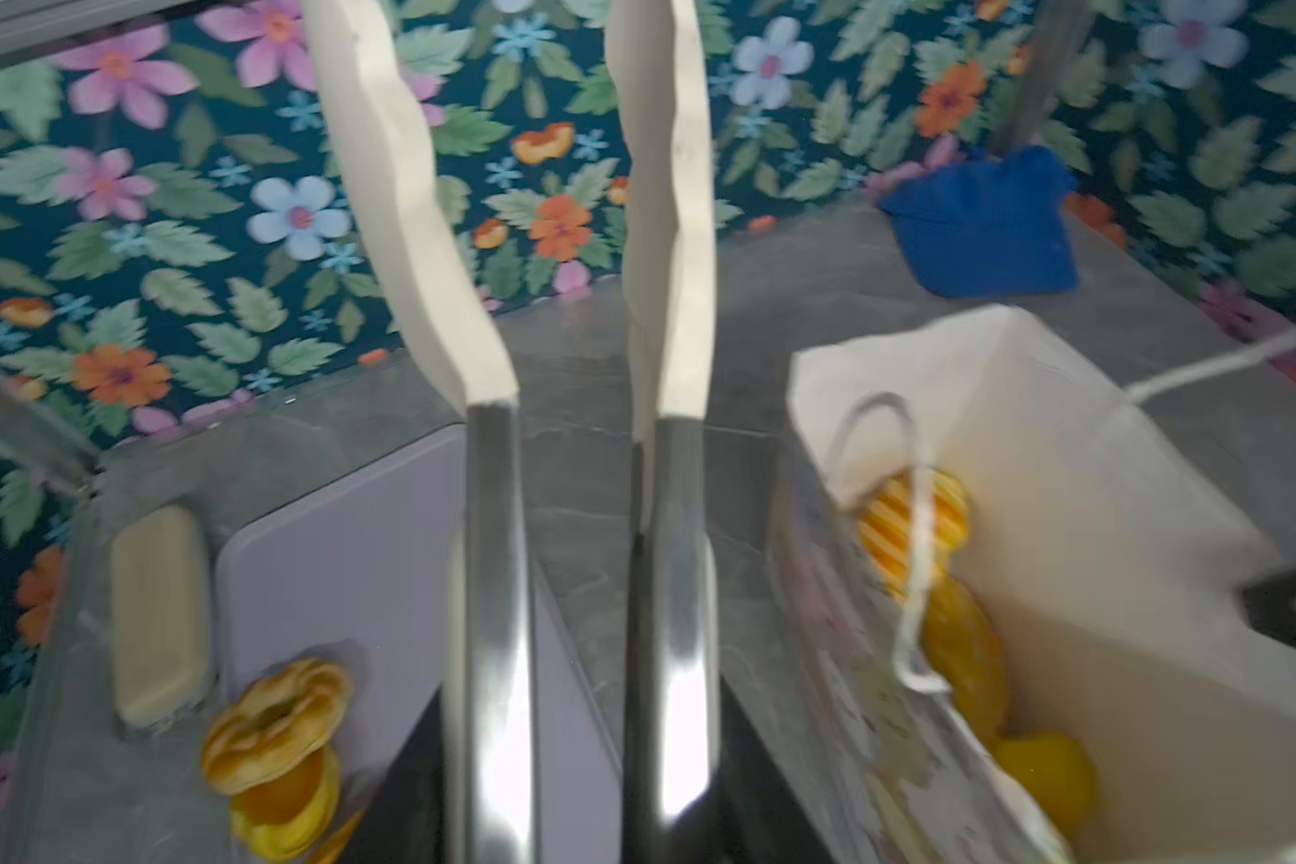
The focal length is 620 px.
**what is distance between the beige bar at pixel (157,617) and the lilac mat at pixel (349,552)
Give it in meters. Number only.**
0.153

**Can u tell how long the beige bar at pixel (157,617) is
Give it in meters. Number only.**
0.175

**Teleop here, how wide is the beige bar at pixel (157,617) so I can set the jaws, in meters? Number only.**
0.087

